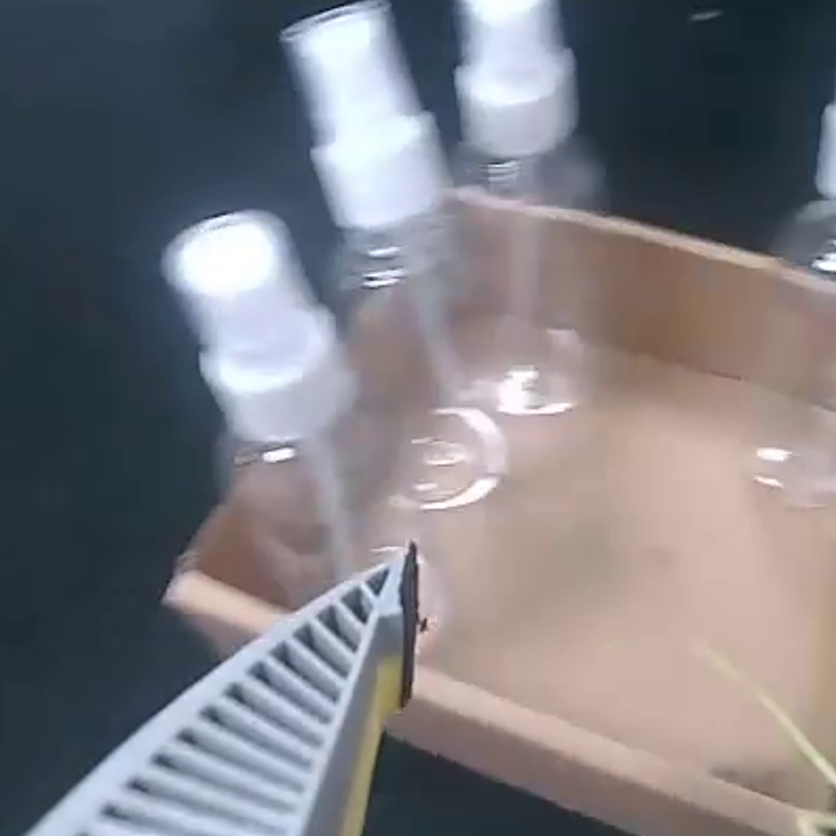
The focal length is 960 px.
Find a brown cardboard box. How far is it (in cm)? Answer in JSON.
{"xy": [630, 543], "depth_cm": 30.7}
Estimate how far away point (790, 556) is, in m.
0.299
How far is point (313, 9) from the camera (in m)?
0.513
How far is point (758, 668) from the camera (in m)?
0.280
